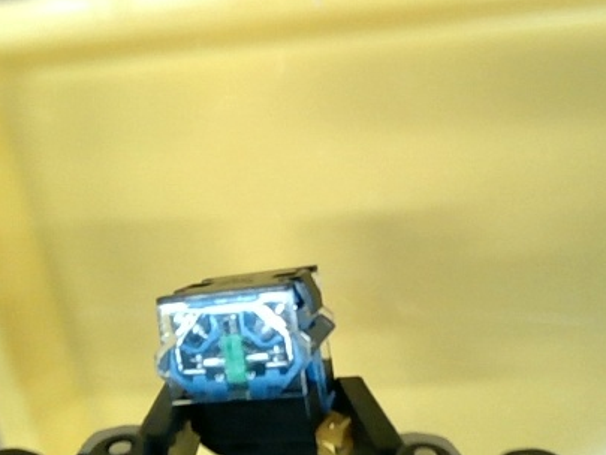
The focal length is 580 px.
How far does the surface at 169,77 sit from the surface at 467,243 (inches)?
Somewhere around 4.9 inches.
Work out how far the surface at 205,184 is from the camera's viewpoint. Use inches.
8.5 inches from the camera.
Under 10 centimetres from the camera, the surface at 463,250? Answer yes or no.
no
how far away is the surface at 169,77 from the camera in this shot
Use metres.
Close to 0.201 metres.
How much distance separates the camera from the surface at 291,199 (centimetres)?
The depth is 21.7 centimetres.
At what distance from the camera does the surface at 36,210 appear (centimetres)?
22.4 centimetres or so.
